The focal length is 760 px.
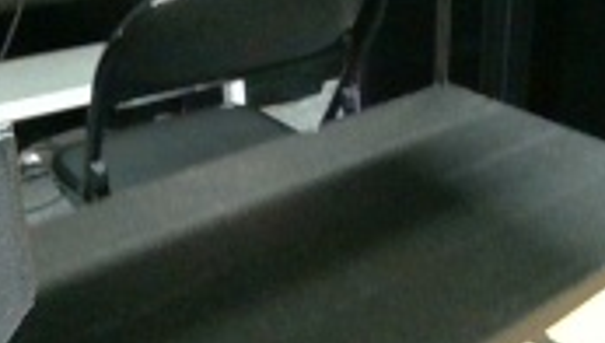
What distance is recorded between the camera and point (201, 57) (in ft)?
3.094

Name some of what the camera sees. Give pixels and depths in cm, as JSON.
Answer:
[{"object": "black shelf rack", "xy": [312, 267], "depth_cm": 33.7}]

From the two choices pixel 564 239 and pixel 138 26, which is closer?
pixel 564 239

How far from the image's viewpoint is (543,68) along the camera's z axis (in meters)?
1.552

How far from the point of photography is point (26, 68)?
204.6 centimetres

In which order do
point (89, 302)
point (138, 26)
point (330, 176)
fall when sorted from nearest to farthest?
1. point (89, 302)
2. point (330, 176)
3. point (138, 26)

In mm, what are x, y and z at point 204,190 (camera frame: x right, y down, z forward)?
(-51, 9, 403)

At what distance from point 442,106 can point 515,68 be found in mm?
1157

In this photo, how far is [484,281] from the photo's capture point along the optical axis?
1.058 feet

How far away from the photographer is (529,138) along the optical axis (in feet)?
1.471

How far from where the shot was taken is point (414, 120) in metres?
0.476

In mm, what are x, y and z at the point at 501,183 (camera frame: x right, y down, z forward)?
(105, 6, 399)

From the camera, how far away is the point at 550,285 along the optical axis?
0.319m

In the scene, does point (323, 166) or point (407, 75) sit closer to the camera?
point (323, 166)

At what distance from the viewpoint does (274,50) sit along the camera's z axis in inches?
39.67

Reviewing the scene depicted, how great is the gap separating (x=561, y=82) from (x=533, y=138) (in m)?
1.149

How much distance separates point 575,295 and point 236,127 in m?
0.793

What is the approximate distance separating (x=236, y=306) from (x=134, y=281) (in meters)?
0.049
